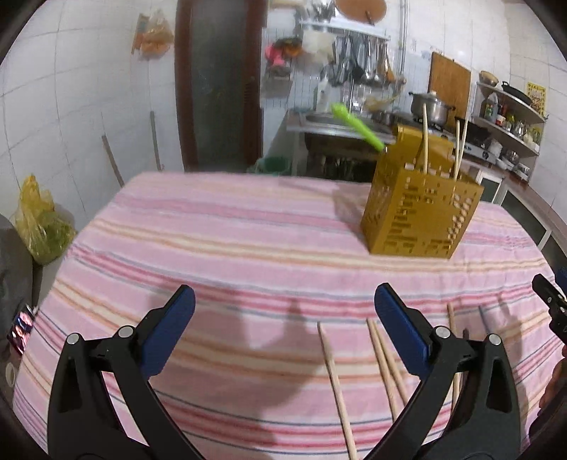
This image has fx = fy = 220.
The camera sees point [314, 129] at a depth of 869 millimeters.
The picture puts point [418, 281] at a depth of 239 millimeters.
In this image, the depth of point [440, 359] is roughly 48 millimeters.
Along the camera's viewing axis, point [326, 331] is 193 millimeters out.
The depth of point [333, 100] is 1229 millimeters.
